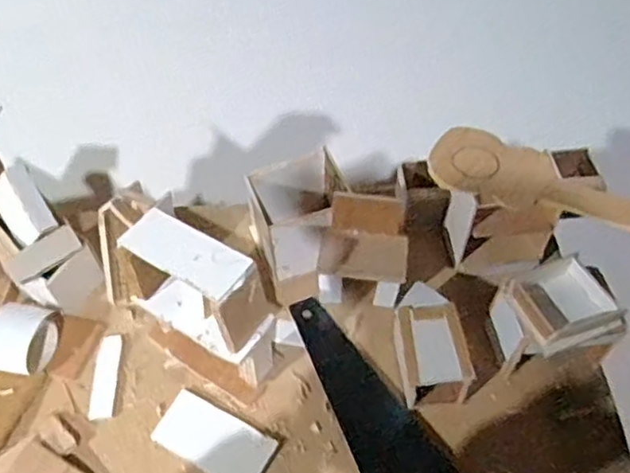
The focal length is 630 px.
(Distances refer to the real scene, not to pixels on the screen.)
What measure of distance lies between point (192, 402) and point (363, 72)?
68.5 centimetres

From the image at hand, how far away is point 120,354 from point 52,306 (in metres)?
0.091

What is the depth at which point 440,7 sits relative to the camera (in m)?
1.051

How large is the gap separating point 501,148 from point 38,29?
2.620 feet

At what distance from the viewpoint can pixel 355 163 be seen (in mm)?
1103

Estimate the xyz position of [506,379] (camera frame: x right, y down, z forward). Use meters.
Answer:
(0.170, 0.127, 0.567)

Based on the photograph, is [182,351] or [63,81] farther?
[63,81]

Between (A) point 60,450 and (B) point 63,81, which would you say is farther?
(B) point 63,81

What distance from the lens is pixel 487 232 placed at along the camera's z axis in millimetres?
601

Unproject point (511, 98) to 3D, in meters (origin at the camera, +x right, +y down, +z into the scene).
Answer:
(0.336, -0.236, 1.102)

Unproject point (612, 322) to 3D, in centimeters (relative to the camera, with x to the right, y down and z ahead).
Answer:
(24.0, 7.0, 51.7)

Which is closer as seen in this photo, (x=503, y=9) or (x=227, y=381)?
(x=227, y=381)

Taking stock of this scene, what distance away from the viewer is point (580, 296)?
1.745ft

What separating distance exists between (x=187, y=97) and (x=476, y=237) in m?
0.623

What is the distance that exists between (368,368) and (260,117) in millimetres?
597

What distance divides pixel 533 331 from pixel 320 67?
665 mm

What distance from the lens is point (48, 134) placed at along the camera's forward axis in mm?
1071

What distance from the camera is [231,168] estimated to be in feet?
3.606

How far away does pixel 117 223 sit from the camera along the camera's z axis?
589 mm

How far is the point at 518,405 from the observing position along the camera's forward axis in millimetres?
559

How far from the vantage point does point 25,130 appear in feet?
3.487

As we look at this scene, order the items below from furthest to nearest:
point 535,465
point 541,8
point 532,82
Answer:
1. point 532,82
2. point 541,8
3. point 535,465

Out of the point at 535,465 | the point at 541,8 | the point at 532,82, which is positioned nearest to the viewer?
the point at 535,465
